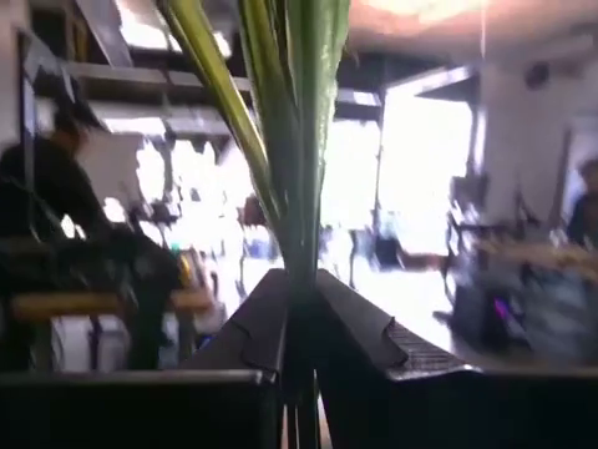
| camera-to-point (492, 157) distance | 13.6 feet |
| point-to-point distance point (492, 157)–point (579, 146) | 2.3 feet |
| point (487, 40) range from camera | 13.6 feet |
| camera depth of point (592, 122) | 12.4 feet |
| point (364, 271) camera distance | 14.9 feet |
| greater camera distance (point (287, 304), point (364, 106)) | point (364, 106) |
| point (364, 106) / point (287, 304) distance | 15.8 feet |
